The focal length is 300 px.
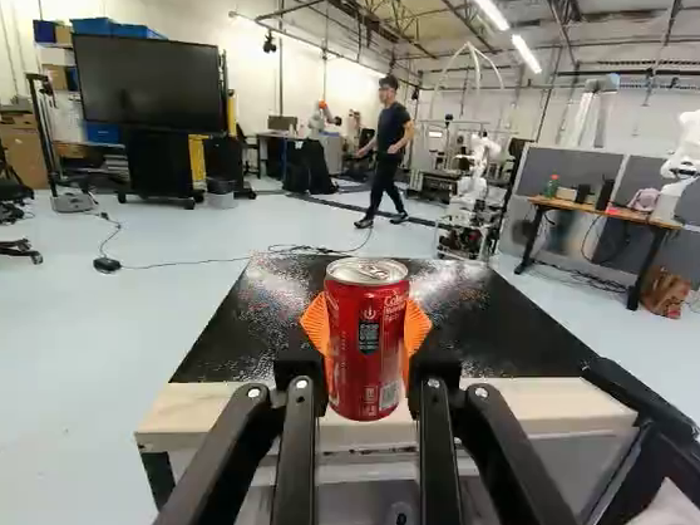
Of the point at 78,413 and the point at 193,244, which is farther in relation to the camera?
the point at 193,244

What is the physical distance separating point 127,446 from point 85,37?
13.662 ft

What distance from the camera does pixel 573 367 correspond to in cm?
32.1

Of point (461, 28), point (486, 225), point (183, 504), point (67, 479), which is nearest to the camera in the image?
point (183, 504)

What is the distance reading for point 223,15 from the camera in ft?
18.249

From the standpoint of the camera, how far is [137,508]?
84.2cm

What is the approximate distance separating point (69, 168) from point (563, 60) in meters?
9.781

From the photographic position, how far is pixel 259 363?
32.4cm

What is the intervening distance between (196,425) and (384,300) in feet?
0.639

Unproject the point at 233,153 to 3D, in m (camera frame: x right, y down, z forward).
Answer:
(-1.686, -1.578, 4.514)

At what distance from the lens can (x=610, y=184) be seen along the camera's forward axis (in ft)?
7.314

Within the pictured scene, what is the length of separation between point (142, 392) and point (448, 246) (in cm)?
266.4

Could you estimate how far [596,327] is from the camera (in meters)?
1.984

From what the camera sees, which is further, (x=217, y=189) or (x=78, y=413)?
(x=217, y=189)

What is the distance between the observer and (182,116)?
11.261 feet

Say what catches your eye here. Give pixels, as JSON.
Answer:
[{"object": "red can", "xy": [369, 369]}]

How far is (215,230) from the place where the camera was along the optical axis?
3.331 meters

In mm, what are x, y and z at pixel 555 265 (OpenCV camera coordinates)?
(2206, 39, 3085)
